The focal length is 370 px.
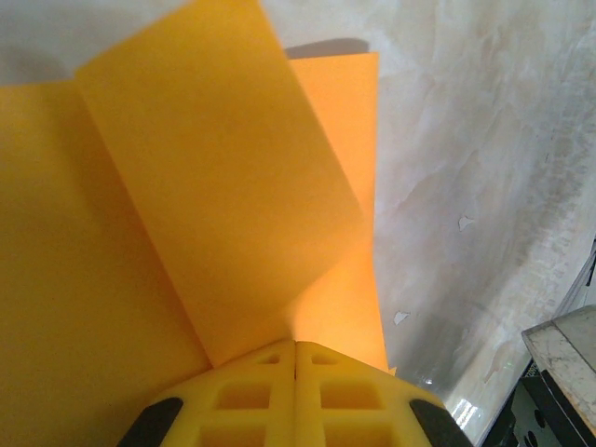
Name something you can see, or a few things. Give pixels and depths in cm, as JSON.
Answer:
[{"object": "orange paper", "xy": [214, 186], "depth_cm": 6.6}]

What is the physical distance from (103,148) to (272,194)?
3.2 cm

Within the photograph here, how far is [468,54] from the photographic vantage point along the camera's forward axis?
0.122m

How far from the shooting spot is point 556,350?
0.331 feet

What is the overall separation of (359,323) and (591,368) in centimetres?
6.0

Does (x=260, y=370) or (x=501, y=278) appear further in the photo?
(x=501, y=278)

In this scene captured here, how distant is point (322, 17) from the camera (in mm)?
75

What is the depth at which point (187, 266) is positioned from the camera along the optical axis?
0.219 feet

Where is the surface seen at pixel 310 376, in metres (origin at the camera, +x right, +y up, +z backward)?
(0.004, -0.030, -0.073)

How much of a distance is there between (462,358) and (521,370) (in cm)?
19.7

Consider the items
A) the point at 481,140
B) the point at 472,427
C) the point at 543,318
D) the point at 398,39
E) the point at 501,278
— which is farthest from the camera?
the point at 543,318

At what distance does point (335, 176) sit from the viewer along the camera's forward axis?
8.6 centimetres

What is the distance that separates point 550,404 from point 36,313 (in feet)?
0.581

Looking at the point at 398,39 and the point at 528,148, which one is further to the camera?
the point at 528,148

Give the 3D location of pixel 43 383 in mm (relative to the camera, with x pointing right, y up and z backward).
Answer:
(-38, -24, -55)

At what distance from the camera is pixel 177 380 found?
7.2 centimetres

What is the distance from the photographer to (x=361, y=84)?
8.7 cm

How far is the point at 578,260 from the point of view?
43.1 centimetres
